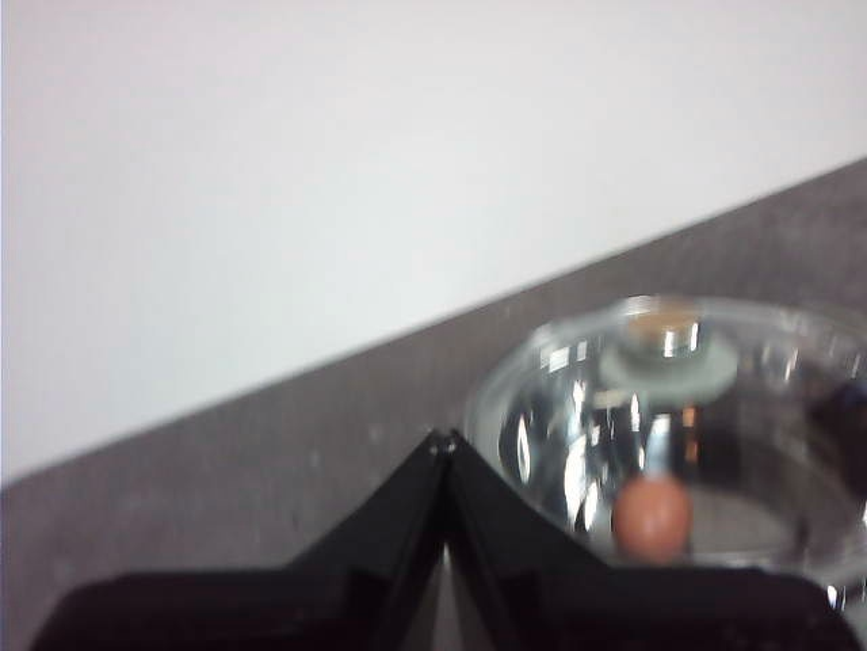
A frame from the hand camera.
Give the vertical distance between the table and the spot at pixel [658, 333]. 192 millimetres
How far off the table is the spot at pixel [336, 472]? 0 millimetres
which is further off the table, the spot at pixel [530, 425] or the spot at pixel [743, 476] the spot at pixel [530, 425]
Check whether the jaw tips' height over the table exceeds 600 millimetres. no
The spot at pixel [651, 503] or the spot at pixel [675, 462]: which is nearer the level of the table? the spot at pixel [675, 462]
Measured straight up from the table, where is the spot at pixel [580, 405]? 96 millimetres
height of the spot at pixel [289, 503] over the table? 0 millimetres
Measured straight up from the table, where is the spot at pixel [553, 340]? 140 millimetres
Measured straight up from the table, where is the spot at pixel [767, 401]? 86 millimetres
